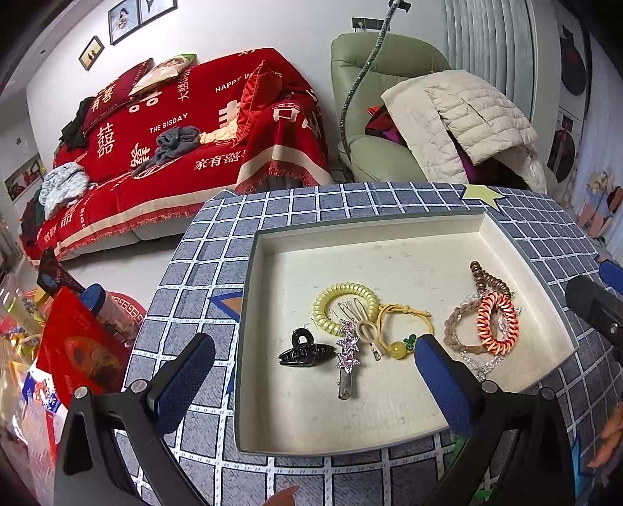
Q1. What distance separates the shallow cream tray at pixel (389, 241) from the camera? (Use "unknown" if it's out of view.)
A1. Its depth is about 26.7 cm.

Q2. If I'm looking through this camera, how far away is the surface at (465, 112)?
A2. 45.1 cm or so.

Q3. Is there a cream jacket in view?
A3. Yep.

Q4. Please report the distance between the lens and the red-covered sofa at pixel (175, 128). (Use "unknown" if it's out of view.)
A4. 99.5 cm, roughly.

Q5. Could you estimate how far the star hair clip is from the camera? (Use "unknown" if it's out of view.)
A5. 16.3 cm or so.

